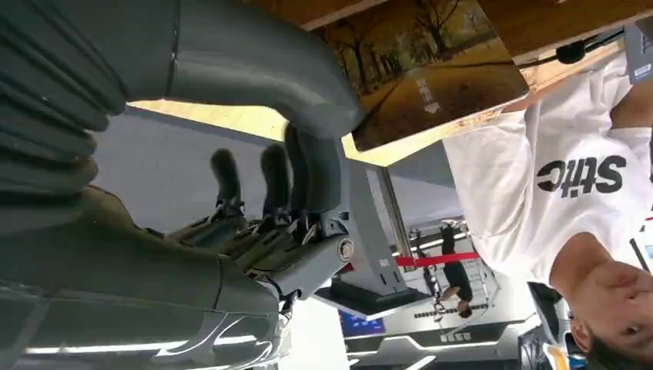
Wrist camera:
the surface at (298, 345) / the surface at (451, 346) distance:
459 cm
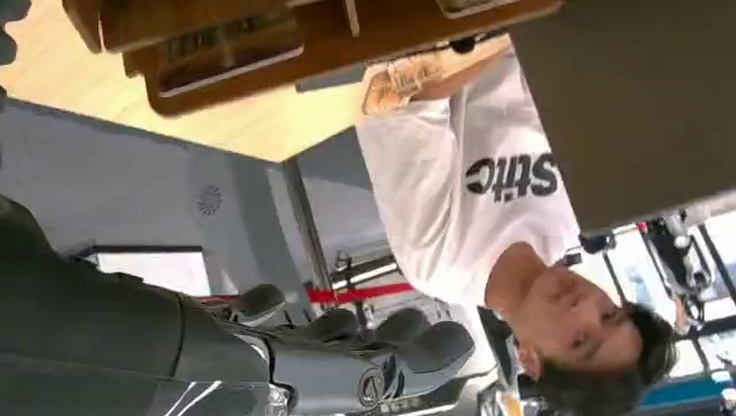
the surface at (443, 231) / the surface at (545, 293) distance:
19 cm
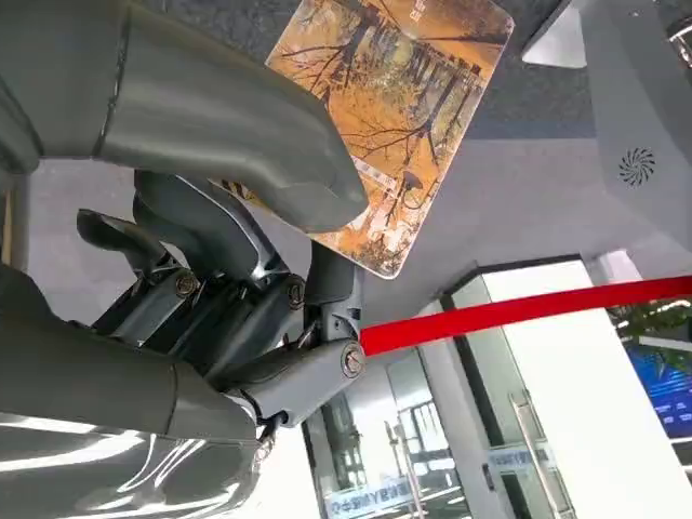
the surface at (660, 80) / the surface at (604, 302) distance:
62 cm
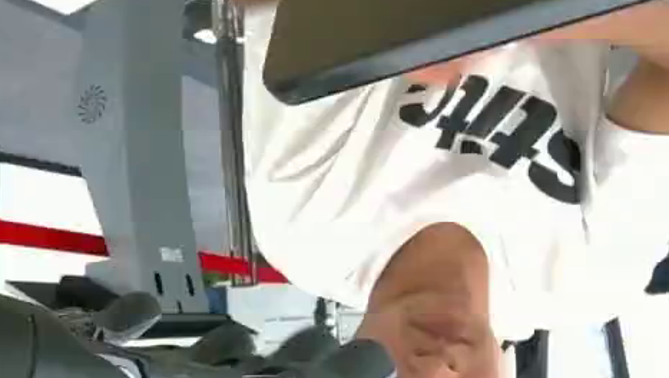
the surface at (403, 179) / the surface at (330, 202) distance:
7 cm
